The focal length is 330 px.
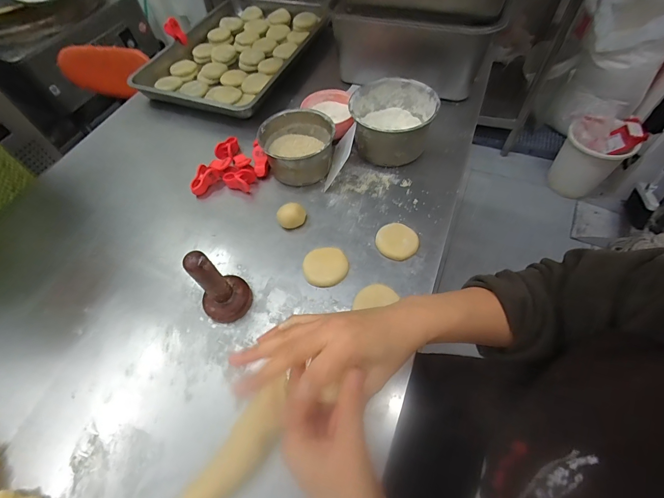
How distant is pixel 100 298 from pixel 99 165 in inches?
12.49

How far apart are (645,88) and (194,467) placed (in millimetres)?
2237

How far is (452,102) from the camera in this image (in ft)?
2.363

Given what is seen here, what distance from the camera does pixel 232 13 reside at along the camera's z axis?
95.1 centimetres

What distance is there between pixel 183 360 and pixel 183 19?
1.830 m

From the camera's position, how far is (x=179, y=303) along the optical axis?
0.486 meters

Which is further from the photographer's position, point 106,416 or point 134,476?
point 106,416

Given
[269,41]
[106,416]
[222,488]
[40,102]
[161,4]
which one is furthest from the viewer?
[161,4]

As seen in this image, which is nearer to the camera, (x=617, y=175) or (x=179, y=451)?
(x=179, y=451)

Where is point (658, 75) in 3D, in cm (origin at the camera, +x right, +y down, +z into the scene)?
(149.4, -79.6, 153.1)

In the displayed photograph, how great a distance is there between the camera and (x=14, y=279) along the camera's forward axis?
0.535 m

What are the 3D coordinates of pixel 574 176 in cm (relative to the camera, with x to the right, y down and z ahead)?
(108.3, -32.6, 148.3)

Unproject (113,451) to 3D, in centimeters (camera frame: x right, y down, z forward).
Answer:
(-26.2, 24.1, 38.8)

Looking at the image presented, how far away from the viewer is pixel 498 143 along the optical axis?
5.767 feet

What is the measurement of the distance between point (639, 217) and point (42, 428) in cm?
196.3

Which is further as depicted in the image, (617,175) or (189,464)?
(617,175)

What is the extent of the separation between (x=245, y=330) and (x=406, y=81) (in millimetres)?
529

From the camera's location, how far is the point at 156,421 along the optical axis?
15.80 inches

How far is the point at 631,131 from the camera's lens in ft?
4.803

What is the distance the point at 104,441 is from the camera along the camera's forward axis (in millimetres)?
395

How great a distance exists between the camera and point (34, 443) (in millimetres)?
400

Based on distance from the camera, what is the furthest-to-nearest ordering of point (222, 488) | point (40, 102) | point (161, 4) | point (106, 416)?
1. point (161, 4)
2. point (40, 102)
3. point (106, 416)
4. point (222, 488)

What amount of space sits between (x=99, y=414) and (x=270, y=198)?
1.301 ft
